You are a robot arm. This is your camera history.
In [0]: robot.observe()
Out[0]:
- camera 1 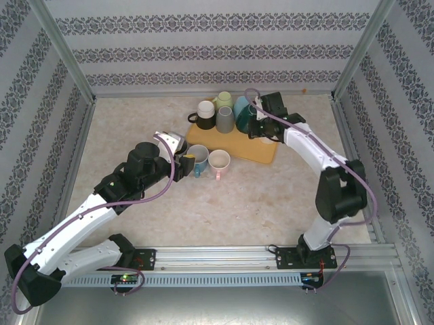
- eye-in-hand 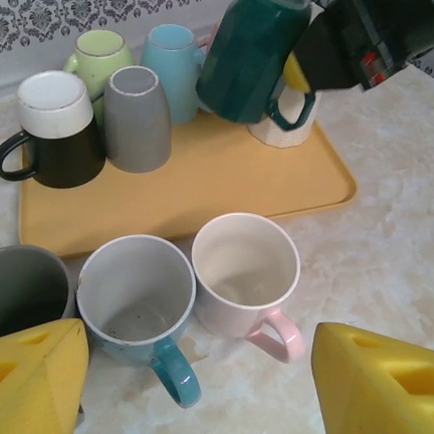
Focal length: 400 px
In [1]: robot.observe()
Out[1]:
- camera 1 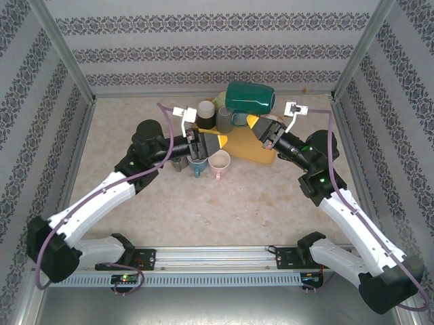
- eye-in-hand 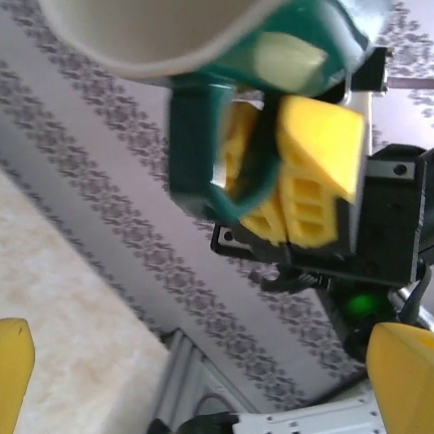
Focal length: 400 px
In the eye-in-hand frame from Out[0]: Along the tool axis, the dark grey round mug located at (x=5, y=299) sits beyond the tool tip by 159 mm.
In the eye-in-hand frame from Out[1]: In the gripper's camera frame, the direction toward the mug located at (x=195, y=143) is up.
